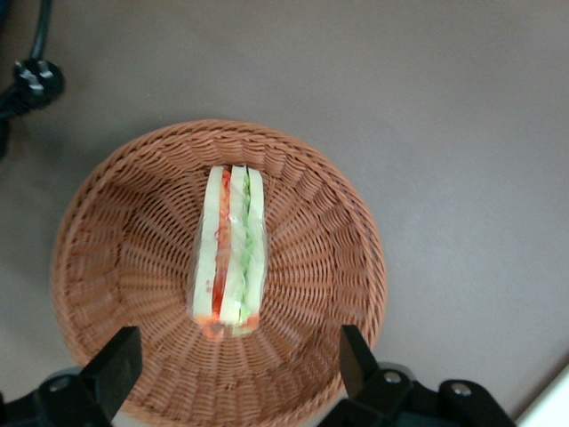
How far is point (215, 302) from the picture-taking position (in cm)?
22.7

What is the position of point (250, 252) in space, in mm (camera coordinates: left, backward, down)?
(27, -258, 25)

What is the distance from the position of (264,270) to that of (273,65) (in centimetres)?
19.9

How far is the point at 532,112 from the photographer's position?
343 mm

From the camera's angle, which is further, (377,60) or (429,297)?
(429,297)

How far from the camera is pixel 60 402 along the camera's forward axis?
9.5 cm

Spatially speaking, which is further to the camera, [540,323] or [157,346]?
[540,323]

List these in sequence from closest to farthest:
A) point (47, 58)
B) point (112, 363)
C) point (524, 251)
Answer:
point (112, 363)
point (47, 58)
point (524, 251)

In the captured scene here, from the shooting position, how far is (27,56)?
32.3 centimetres

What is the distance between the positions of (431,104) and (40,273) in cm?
42.9

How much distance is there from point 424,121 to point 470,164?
0.212 ft

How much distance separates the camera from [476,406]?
0.298 ft

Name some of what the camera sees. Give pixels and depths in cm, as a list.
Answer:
- basket (89,222): 30.1 cm
- sandwich (229,254): 25.1 cm

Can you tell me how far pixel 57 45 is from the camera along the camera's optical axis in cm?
32.4

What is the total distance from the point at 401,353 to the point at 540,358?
0.15 meters

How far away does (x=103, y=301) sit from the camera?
1.071 ft

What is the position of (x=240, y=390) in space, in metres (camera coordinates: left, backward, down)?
(0.047, -0.344, 0.172)

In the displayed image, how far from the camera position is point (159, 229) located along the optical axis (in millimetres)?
333
